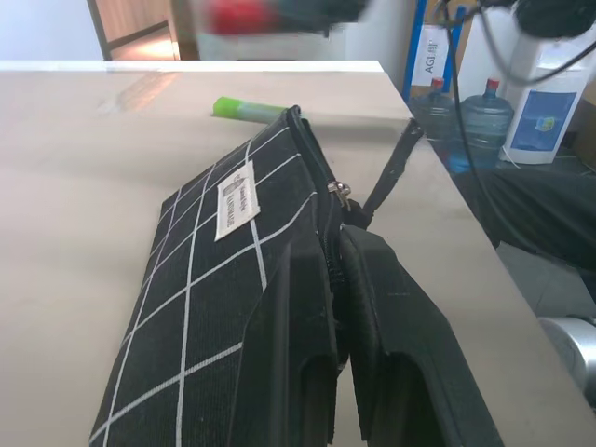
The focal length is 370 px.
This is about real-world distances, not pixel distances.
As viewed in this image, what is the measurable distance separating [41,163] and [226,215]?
0.31 m

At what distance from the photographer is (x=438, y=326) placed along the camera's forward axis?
0.06 metres

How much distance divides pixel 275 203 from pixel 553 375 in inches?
6.18

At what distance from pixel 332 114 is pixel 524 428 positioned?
402mm

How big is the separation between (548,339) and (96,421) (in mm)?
227

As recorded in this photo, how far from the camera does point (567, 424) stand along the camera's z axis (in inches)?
6.08

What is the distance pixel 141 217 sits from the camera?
0.29m

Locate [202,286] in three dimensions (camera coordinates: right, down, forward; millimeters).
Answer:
(-43, 28, 164)

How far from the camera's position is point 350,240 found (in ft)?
0.27

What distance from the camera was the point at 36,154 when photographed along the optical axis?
402 mm

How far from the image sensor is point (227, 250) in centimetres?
16.8

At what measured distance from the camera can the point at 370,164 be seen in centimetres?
35.6

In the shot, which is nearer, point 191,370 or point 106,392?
point 191,370

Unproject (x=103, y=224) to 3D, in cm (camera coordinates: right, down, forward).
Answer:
(-15.3, 0.0, 28.6)

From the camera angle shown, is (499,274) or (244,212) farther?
(499,274)

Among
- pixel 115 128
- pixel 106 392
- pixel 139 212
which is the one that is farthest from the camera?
pixel 115 128

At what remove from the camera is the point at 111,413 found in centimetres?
15.6

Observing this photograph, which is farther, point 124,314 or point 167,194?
point 167,194

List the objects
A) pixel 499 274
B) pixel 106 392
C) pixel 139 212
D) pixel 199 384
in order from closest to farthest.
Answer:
1. pixel 199 384
2. pixel 106 392
3. pixel 499 274
4. pixel 139 212

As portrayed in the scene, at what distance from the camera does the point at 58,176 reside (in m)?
0.36

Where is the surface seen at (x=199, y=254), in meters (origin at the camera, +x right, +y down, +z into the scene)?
(-0.050, 0.015, 0.184)

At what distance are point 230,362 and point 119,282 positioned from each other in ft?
0.47

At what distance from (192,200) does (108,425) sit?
13.4 cm
